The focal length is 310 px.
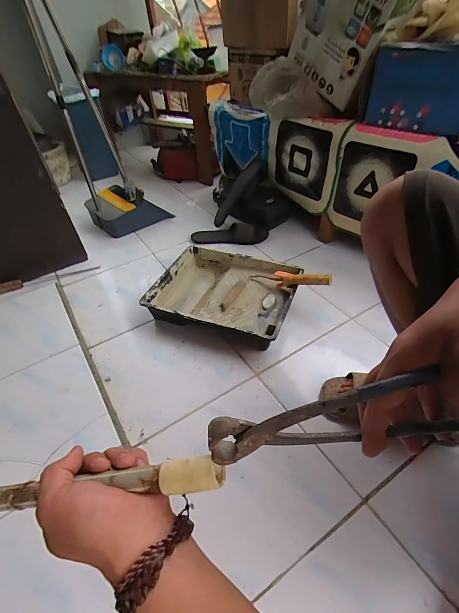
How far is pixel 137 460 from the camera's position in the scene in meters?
0.250

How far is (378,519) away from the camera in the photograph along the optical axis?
1.516 ft

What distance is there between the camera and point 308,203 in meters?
1.018

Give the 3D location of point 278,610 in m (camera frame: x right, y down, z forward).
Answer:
(0.066, 0.408, 0.395)

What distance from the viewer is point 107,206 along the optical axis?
116.9cm

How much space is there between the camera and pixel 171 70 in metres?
1.299

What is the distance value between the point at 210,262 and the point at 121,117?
4.055 feet

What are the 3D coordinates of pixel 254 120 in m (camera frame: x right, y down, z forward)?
(0.087, -0.621, 1.068)

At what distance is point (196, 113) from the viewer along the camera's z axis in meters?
1.281

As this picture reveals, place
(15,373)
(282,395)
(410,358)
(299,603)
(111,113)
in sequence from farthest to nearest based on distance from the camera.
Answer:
(111,113), (15,373), (282,395), (299,603), (410,358)

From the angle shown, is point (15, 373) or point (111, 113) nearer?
point (15, 373)

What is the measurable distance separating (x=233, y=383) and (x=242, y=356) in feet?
0.241

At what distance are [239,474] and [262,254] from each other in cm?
69.4

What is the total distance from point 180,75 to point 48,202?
2.499 feet

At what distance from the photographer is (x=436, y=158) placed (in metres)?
0.726

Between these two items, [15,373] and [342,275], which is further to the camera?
[342,275]

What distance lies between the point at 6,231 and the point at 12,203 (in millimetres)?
89

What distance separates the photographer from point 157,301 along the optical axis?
0.814 meters

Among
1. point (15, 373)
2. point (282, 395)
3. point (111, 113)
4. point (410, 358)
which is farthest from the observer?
point (111, 113)

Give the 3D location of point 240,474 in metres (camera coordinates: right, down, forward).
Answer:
(0.020, 0.291, 0.522)

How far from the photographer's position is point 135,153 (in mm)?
1954

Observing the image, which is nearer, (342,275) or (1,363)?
(1,363)

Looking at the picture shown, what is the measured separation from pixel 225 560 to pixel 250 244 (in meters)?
0.847
